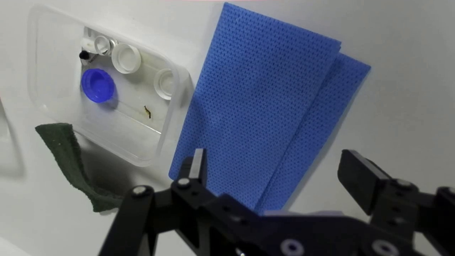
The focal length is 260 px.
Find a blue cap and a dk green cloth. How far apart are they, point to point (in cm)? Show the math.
Blue cap: at (97, 85), depth ≈ 31.0 cm
Dk green cloth: at (71, 160), depth ≈ 28.1 cm
Difference across the image ≈ 8.7 cm
Depth difference = 31.0 - 28.1 = 2.9 cm
Distance = sqrt(difference across the image^2 + depth difference^2) = sqrt(8.7^2 + 2.9^2) = 9.2 cm
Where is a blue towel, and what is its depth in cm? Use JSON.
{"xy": [256, 107], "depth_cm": 25.0}
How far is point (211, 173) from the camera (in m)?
0.293
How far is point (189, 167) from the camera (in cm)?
13.5
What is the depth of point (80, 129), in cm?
29.8
